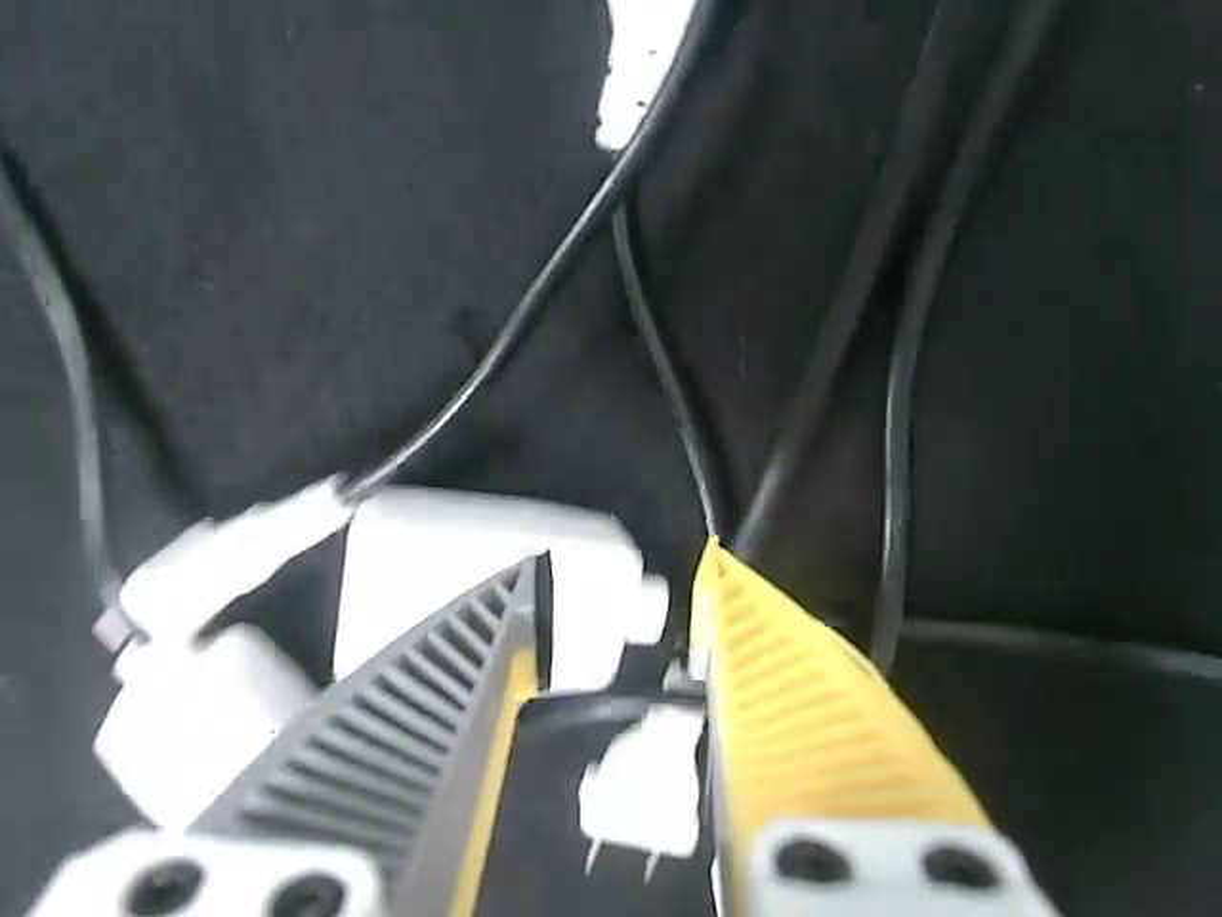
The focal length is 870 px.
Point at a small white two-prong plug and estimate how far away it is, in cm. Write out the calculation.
Pixel: (640, 799)
Edge pixels: (636, 849), (643, 718)
Apparent span = √((643 − 636)² + (849 − 718)²) = 131 px
Physical span ≈ 2.7 cm
Depth = focal length × physical span / apparent span = 870 × 2.7 / 131 = 17.9 cm
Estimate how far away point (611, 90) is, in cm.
13.8
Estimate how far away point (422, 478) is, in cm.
15.9
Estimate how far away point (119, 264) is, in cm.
14.6
